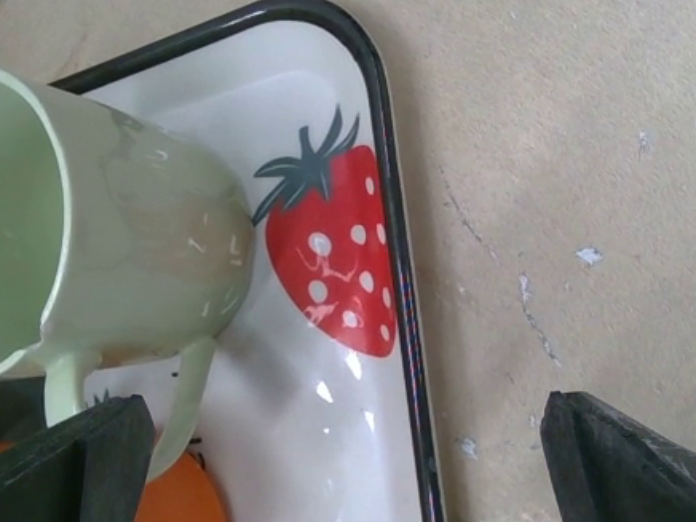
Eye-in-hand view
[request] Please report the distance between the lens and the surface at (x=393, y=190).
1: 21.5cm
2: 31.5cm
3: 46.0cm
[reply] 1
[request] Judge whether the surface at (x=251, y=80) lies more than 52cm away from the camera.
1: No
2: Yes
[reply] 1
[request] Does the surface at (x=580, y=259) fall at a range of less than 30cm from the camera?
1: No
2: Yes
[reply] 2
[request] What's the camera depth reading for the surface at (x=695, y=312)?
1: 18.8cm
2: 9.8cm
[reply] 1
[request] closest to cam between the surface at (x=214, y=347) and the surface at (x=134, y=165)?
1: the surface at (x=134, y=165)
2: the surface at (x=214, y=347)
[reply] 1
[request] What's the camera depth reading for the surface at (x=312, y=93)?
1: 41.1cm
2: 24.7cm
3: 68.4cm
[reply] 2
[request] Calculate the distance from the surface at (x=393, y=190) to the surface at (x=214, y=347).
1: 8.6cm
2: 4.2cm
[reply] 1
